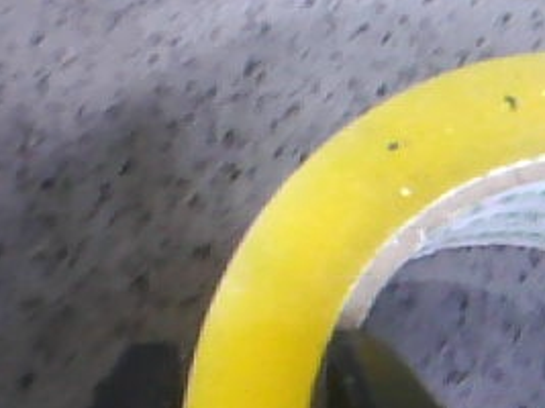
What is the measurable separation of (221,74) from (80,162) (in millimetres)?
30

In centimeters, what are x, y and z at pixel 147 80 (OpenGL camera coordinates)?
(-2.3, 2.3, -18.3)

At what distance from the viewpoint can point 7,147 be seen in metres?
0.179

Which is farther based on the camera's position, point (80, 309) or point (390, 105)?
point (80, 309)

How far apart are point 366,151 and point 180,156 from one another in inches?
2.69

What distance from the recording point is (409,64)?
0.188 meters

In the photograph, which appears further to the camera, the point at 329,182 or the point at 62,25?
the point at 62,25

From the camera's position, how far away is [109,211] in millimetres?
178

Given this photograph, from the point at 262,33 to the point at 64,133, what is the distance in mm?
41

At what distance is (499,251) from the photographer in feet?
0.584

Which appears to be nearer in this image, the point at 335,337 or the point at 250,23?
the point at 335,337

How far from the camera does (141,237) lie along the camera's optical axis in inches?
6.98

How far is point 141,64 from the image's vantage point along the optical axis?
184 mm

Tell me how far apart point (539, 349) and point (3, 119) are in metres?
0.103

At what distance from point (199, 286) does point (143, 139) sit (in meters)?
0.028

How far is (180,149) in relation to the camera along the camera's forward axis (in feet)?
0.594

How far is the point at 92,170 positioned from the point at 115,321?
2.7cm

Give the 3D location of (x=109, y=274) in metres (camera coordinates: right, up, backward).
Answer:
(-0.028, -0.012, -0.176)

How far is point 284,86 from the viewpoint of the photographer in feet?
0.607

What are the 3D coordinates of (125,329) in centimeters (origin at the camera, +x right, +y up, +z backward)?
(-2.5, -2.2, -17.4)

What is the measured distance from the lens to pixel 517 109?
0.120m
